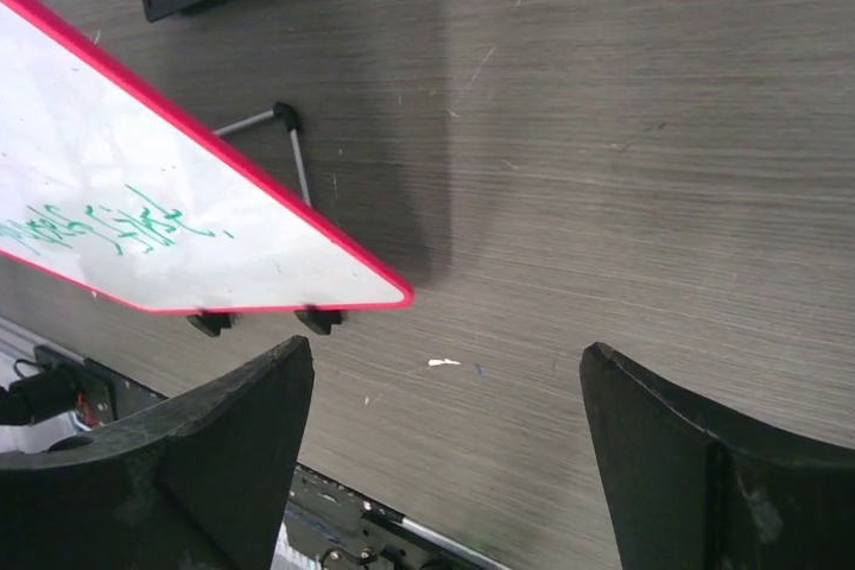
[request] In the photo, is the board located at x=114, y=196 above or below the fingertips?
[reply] The board located at x=114, y=196 appears above the fingertips in the photo.
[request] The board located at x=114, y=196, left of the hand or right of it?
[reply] Left!
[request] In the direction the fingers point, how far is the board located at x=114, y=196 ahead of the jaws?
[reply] About 0.132 meters, forward only.
